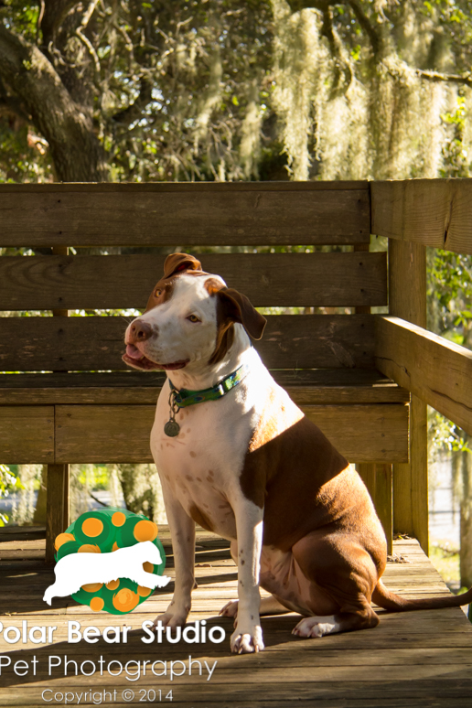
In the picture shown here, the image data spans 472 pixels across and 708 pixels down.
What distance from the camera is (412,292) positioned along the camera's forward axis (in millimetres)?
3386

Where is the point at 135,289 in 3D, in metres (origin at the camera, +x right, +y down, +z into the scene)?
(-0.45, -0.29, 3.63)

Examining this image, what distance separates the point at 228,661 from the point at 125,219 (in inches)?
80.9

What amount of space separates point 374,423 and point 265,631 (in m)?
0.96

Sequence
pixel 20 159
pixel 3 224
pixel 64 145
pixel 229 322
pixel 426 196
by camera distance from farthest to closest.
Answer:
pixel 20 159
pixel 64 145
pixel 3 224
pixel 426 196
pixel 229 322

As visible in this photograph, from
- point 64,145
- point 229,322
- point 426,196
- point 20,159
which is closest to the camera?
point 229,322

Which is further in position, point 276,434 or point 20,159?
point 20,159

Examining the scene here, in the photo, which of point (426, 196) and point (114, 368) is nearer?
point (426, 196)

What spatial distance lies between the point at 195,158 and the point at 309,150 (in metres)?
1.20

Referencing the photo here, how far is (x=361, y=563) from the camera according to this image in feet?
7.84

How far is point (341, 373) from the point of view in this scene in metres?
3.55

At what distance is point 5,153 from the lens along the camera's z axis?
8.41 metres

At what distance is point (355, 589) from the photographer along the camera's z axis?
240 cm

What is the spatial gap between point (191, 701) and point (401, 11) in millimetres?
6756

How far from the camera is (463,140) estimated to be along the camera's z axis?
7.14 m

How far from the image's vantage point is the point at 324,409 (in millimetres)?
3145

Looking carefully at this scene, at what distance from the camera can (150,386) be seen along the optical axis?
10.5ft

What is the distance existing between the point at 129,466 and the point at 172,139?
3189mm

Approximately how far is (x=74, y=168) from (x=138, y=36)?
2.33 m

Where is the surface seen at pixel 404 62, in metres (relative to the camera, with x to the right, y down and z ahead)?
(1.45, -2.50, 6.98)

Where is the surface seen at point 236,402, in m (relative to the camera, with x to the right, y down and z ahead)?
(0.00, 0.13, 2.29)

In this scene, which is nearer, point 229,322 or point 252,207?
point 229,322

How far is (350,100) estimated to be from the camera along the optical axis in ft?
22.3
